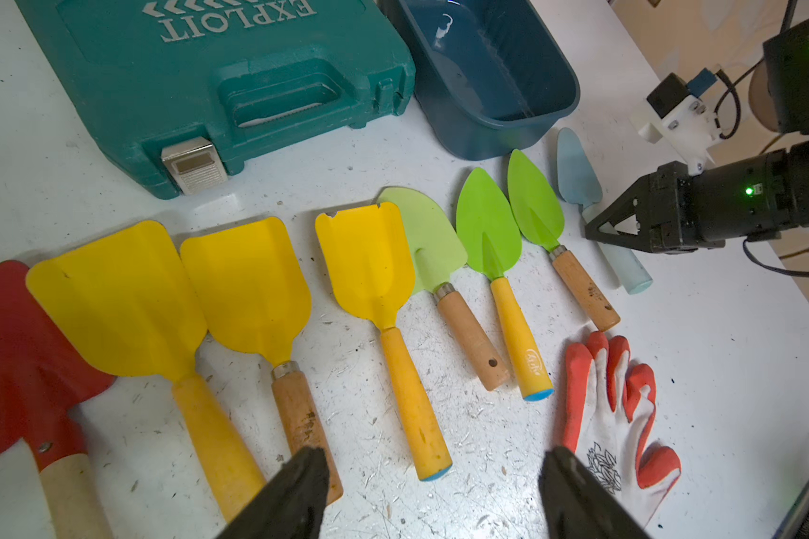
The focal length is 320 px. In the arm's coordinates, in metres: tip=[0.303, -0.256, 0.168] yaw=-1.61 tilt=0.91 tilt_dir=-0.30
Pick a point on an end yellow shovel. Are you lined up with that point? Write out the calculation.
End yellow shovel: at (242, 267)
Spot straight below the gripper: (367, 441)
Gap right in the image ≈ -0.101 m
Gap up in the image ≈ 0.110 m
Image right, in the arm's axes = (cos(yaw), sin(yaw)) = (cos(-1.61), sin(-1.61)) = (-0.039, -0.999)
Image up, in the arm's axes = (-sin(yaw), cos(yaw)) = (0.999, -0.039)
Move = gap right × image right + gap up × image up = -0.101 × (-0.039, -0.999) + 0.110 × (0.999, -0.039) = (0.114, 0.097) m
Goal = tip + move = (0.303, -0.256) + (0.114, 0.097) = (0.417, -0.159) m
Length of the move = √(0.114² + 0.097²) = 0.150 m
Lined up (within 0.02 m)? 0.150 ≥ 0.02, so no
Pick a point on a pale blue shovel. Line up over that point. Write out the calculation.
Pale blue shovel: at (576, 180)
Spot straight below the gripper: (367, 441)
Gap right in the image ≈ 0.228 m
Gap up in the image ≈ 0.267 m
Image right, in the arm's axes = (cos(yaw), sin(yaw)) = (cos(-1.61), sin(-1.61)) = (-0.039, -0.999)
Image up, in the arm's axes = (-sin(yaw), cos(yaw)) = (0.999, -0.039)
Move = gap right × image right + gap up × image up = 0.228 × (-0.039, -0.999) + 0.267 × (0.999, -0.039) = (0.258, -0.238) m
Goal = tip + move = (0.303, -0.256) + (0.258, -0.238) = (0.561, -0.494) m
Length of the move = √(0.258² + (-0.238)²) = 0.351 m
Already lined up (within 0.02 m)? 0.351 ≥ 0.02, so no
